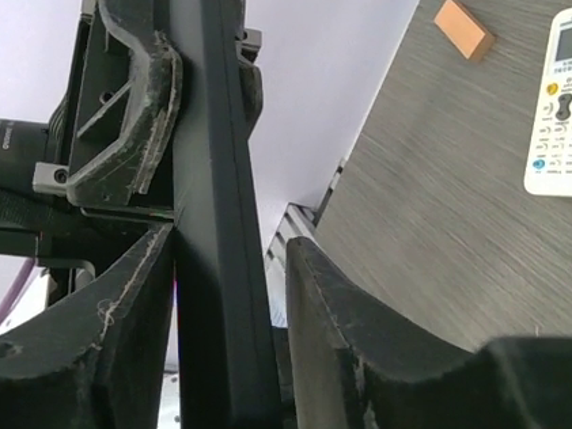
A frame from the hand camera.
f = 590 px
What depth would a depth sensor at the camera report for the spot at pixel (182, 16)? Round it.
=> 16 centimetres
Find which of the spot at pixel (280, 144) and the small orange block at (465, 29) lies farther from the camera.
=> the spot at pixel (280, 144)
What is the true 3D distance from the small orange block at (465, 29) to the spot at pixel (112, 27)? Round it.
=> 40 centimetres
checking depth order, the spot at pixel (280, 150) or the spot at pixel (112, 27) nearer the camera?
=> the spot at pixel (112, 27)
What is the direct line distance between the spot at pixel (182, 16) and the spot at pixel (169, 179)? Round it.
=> 6 centimetres
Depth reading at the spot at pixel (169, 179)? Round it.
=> 21 centimetres
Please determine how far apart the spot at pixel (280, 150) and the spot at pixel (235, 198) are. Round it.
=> 62 centimetres
